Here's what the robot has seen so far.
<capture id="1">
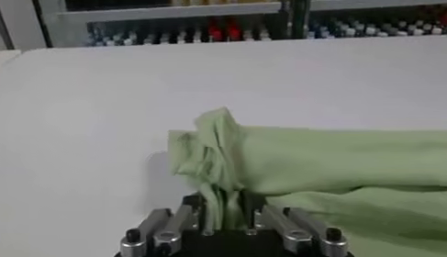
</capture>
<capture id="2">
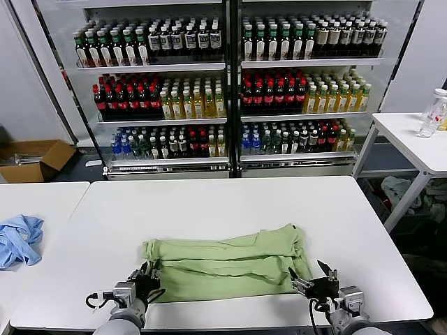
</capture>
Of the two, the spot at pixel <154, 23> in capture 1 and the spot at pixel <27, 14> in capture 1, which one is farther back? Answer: the spot at pixel <27, 14> in capture 1
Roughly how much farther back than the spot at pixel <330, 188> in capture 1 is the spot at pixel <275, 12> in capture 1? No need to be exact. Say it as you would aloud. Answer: ninety-five centimetres
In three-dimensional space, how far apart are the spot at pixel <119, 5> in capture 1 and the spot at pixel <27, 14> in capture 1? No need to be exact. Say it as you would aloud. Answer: one hundred two centimetres
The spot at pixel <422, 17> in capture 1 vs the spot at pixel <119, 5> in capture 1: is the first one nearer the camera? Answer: no
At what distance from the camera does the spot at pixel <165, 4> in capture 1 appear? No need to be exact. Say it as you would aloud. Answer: one hundred twenty-one centimetres
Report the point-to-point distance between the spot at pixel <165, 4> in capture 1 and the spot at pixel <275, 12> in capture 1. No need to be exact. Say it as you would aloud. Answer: forty-five centimetres
